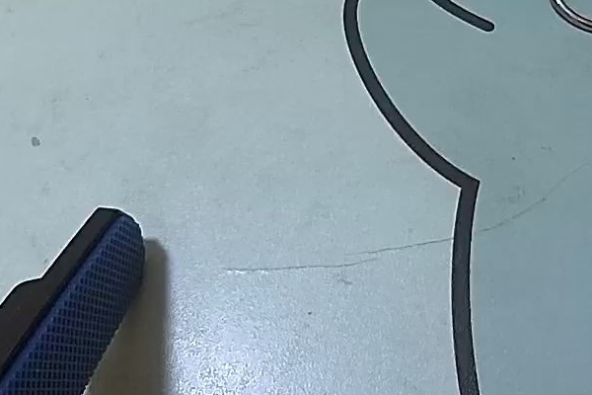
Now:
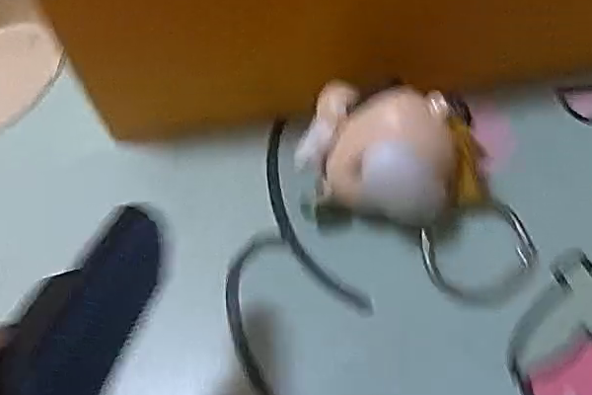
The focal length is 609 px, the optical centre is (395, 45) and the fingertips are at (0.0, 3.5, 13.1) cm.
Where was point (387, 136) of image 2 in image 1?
out of view
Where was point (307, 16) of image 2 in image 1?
out of view
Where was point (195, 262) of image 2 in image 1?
out of view
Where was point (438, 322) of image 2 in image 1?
[562, 46]
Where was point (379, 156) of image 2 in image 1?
out of view
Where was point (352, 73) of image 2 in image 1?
out of view
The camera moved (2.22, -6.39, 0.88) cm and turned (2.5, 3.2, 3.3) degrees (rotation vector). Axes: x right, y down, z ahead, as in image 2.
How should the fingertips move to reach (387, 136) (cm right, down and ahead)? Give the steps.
Same point in image 1: out of view, so can't triangulate
Depth by eye ~ 14.0 cm
Right of the camera = (x - centre x) * depth / focal length = (387 - 395) * 14.0 / 609 = -0.2 cm
Down from the camera = (y - centre y) * depth / focal length = (136 - 45) * 14.0 / 609 = 2.1 cm
From the fingertips = (right, down, depth) - fingertips = (-0.2, 2.1, 14.0) - (0.0, 3.5, 13.1) = (-0.2, -1.4, 0.9) cm
Between the fingers? maybe
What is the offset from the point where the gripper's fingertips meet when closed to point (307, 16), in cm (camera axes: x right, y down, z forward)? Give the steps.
Same point in image 1: out of view, so can't triangulate
Depth by eye ~ 14.7 cm
Right of the camera = (x - centre x) * depth / focal length = (307 - 395) * 14.7 / 609 = -2.1 cm
Down from the camera = (y - centre y) * depth / focal length = (16 - 45) * 14.7 / 609 = -0.7 cm
From the fingertips = (right, down, depth) - fingertips = (-2.1, -0.7, 14.7) - (0.0, 3.5, 13.1) = (-2.1, -4.2, 1.6) cm
Between the fingers? no
